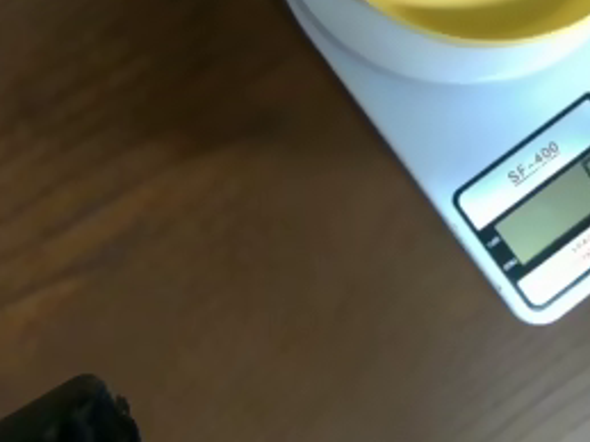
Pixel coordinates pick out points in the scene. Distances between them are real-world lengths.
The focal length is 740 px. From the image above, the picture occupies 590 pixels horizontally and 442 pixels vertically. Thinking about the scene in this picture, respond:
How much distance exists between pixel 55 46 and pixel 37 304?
106mm

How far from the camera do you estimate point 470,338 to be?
11.41 inches

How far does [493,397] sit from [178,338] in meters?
0.126

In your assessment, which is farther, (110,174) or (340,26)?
(110,174)

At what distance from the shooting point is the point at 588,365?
0.280m

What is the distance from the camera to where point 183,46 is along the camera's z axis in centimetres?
32.0

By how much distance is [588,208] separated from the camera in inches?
10.49

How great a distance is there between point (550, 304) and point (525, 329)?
0.021 m

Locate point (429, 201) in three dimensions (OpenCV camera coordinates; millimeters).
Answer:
(54, -8, 295)

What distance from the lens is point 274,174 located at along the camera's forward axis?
0.309m

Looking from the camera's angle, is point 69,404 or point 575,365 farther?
point 575,365

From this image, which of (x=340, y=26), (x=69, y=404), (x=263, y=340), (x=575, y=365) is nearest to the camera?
(x=69, y=404)

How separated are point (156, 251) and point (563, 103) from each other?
0.564 feet

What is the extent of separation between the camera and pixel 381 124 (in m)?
0.279

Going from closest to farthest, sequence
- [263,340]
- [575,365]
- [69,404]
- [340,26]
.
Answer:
[69,404], [340,26], [575,365], [263,340]

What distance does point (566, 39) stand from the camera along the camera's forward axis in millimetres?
236

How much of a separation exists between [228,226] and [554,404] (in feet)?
0.483

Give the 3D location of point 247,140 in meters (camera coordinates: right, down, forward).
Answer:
(-0.018, -0.034, 0.312)

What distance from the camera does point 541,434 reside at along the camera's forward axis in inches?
11.12

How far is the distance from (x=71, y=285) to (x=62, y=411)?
0.238 meters

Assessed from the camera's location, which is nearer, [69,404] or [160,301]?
[69,404]

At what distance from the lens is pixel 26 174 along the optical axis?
32.9 cm

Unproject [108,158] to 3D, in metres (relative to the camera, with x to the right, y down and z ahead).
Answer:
(-0.074, -0.026, 0.322)
